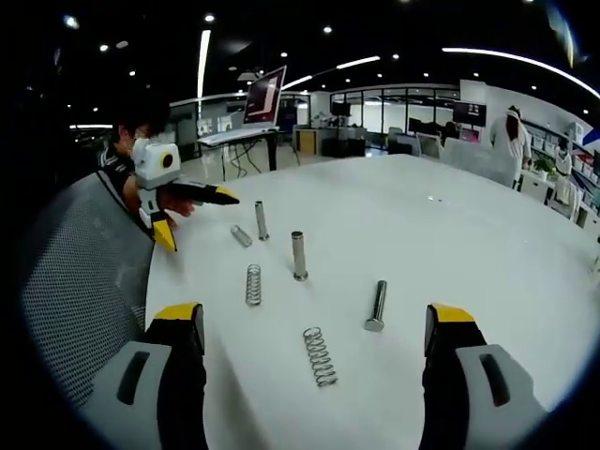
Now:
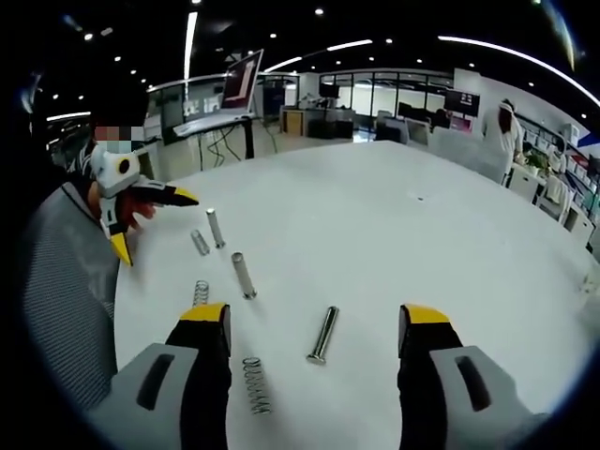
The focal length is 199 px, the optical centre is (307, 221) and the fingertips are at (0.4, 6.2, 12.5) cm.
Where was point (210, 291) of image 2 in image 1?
[261, 275]
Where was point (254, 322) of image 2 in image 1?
[309, 299]
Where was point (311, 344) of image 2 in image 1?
[369, 310]
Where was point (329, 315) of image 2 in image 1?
[380, 286]
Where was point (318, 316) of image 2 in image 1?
[369, 288]
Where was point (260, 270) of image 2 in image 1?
[309, 256]
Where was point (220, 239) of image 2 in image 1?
[265, 232]
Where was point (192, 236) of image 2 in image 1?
[232, 231]
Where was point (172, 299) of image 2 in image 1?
[220, 283]
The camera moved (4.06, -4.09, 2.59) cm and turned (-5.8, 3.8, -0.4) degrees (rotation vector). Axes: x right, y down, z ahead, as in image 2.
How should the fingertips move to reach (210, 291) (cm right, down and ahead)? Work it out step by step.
Same point in image 1: (261, 275)
Lens distortion: too large to triangulate
Depth ≈ 20.3 cm
Right of the camera ≈ -11.4 cm
Down from the camera ≈ 8.1 cm
Offset = (right, down, depth) − fingertips = (-11.4, 8.1, 20.3) − (0.4, 6.2, 12.5) = (-11.8, 1.9, 7.8) cm
Is that point where the fingertips would close? no
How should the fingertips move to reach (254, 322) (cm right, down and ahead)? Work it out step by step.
Same point in image 1: (309, 299)
Lens distortion: too large to triangulate
Depth ≈ 17.3 cm
Right of the camera ≈ -5.2 cm
Down from the camera ≈ 10.0 cm
Offset = (right, down, depth) − fingertips = (-5.2, 10.0, 17.3) − (0.4, 6.2, 12.5) = (-5.6, 3.8, 4.8) cm
Is that point where the fingertips would close? no
